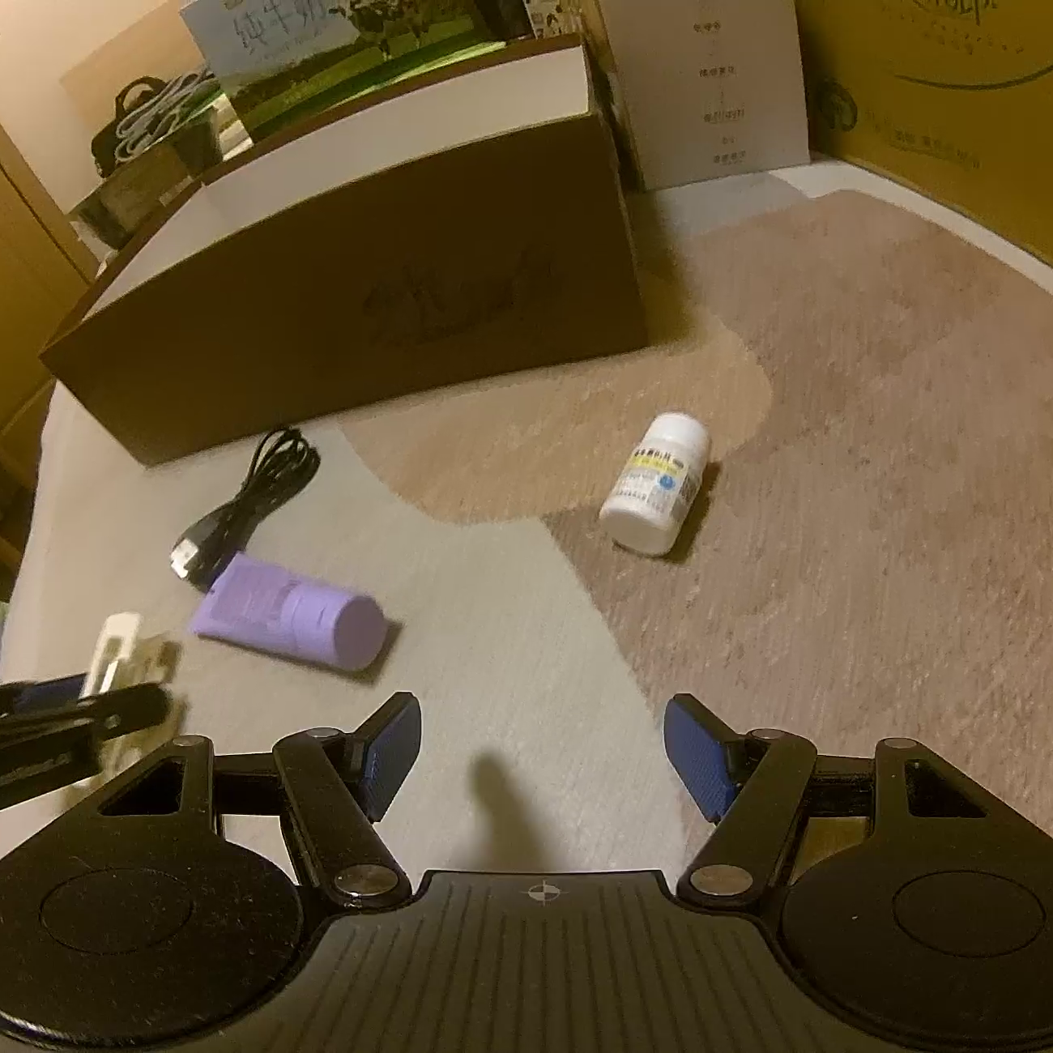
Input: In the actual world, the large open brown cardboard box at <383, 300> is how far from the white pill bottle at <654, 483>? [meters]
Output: 0.148 meters
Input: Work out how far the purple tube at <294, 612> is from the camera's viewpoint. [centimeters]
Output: 20.9 centimeters
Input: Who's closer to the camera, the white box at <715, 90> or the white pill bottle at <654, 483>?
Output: The white pill bottle
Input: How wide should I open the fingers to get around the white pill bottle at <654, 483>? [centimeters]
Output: 2.7 centimeters
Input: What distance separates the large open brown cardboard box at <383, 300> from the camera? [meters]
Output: 0.246 meters
